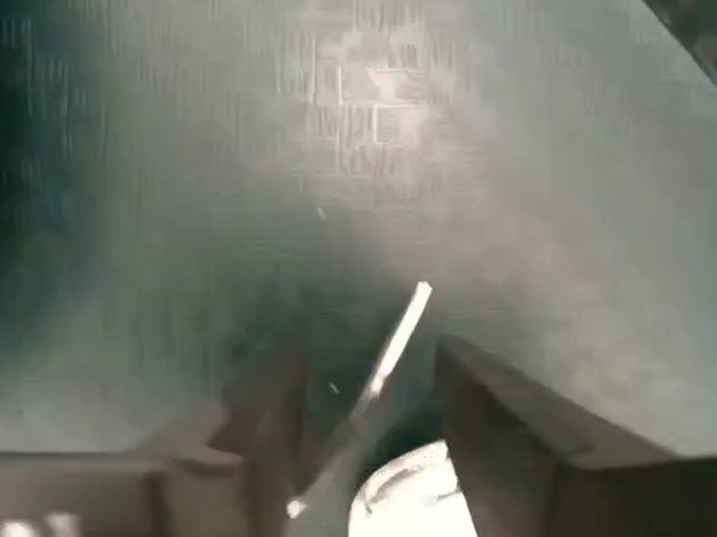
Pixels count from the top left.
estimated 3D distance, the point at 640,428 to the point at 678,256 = 0.045 m
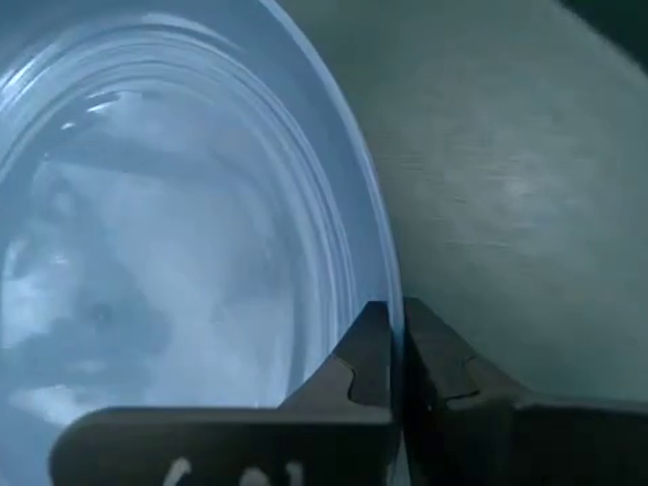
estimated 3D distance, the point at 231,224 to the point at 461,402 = 0.120 m
